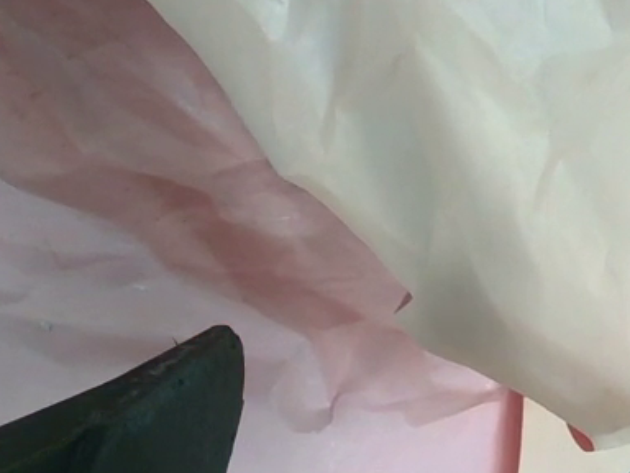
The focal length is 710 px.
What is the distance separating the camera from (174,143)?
198 millimetres

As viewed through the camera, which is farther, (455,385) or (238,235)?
(455,385)

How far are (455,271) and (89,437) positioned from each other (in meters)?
0.11

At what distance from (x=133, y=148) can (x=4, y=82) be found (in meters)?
0.03

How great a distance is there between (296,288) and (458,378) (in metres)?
0.07

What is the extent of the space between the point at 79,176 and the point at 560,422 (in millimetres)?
180

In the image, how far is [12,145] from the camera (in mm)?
189

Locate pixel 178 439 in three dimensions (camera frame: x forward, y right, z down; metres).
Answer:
(0.120, -0.021, 0.033)

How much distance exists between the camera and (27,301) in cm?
19.6

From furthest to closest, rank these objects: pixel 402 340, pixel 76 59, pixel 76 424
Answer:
pixel 402 340 > pixel 76 59 > pixel 76 424

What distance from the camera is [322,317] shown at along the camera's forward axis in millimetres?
219

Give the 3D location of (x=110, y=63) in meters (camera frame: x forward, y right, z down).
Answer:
(0.191, -0.050, -0.043)

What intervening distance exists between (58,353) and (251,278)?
53 millimetres

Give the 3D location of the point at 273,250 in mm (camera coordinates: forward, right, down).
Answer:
(211, -11, 4)

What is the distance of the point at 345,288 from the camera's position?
0.22m

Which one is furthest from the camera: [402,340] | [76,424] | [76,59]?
[402,340]

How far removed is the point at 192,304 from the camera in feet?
0.68

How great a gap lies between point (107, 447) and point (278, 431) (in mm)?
130

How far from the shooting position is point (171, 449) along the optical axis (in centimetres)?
11.8

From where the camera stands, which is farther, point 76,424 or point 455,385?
point 455,385

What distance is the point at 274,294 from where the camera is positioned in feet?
0.70

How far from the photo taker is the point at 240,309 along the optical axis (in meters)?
0.21
